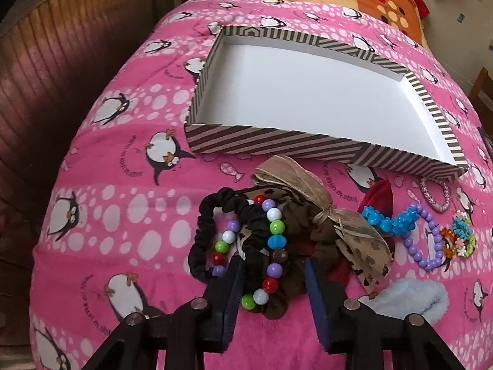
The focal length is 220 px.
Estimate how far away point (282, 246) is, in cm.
13.1
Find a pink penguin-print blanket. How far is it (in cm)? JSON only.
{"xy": [116, 236], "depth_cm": 14.0}
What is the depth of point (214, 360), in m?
0.123
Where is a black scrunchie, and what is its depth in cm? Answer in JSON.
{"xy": [251, 217], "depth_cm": 14.0}
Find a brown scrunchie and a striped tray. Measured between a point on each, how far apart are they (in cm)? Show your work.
Brown scrunchie: pixel (307, 239), depth ≈ 14.7 cm
Striped tray: pixel (204, 138), depth ≈ 16.0 cm
Offset across the image ≈ 10.9 cm
Depth offset = 16.0 − 14.7 = 1.3 cm
Distance = √(offset across the image² + depth offset²) = √(10.9² + 1.3²) = 11.0 cm
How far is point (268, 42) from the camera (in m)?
0.262
